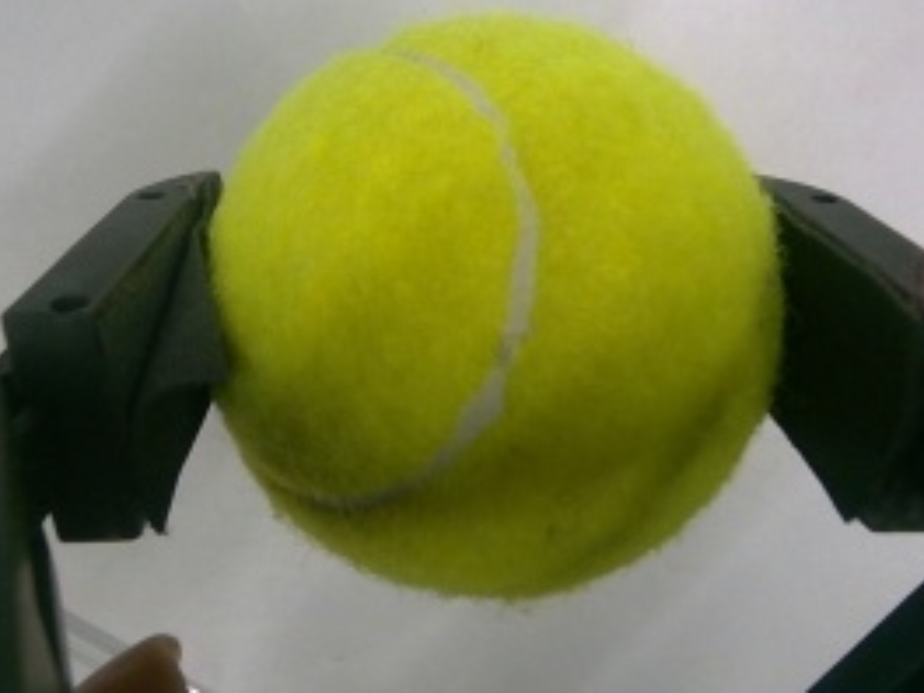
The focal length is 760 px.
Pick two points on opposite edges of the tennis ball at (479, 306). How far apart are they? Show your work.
True span ≈ 6.3 cm
Edge pixels: (222, 306), (778, 306)
Apparent span = 778 − 222 = 556 px
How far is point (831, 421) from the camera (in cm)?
8.5
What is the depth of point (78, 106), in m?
0.142
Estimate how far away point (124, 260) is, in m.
0.081
